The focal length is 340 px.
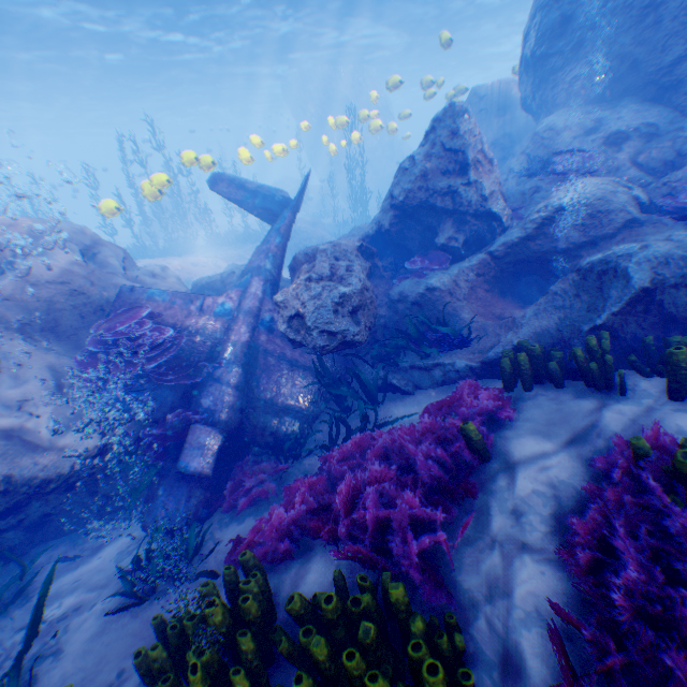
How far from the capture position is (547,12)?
914 centimetres

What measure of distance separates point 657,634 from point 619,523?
2.39ft

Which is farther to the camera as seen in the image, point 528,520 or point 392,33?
point 392,33

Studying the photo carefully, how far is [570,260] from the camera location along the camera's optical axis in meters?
6.78

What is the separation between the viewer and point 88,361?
6145 mm

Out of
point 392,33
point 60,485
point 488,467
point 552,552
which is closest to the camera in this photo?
point 552,552

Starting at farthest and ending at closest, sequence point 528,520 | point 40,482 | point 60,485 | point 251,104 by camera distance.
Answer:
1. point 251,104
2. point 60,485
3. point 40,482
4. point 528,520

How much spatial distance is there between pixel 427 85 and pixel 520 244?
13.2m

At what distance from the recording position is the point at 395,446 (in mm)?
4539

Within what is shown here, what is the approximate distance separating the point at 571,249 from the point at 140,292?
873 cm

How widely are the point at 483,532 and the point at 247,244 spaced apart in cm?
2474

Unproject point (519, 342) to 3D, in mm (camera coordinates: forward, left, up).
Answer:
(5293, -2704, 8)

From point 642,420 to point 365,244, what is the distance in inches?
282

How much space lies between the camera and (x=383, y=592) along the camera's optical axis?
2902 millimetres

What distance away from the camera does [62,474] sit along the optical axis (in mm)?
5551

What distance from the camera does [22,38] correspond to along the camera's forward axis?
1939 cm

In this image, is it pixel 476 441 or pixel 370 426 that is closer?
pixel 476 441

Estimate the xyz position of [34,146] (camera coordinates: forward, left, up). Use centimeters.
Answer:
(5503, 4944, 3156)

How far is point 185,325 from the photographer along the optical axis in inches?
280

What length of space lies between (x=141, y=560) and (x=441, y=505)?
4059mm

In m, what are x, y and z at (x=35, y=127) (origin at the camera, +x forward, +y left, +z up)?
(41.69, 37.32, 26.25)

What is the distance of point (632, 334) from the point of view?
4.73 m

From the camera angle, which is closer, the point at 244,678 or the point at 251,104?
the point at 244,678
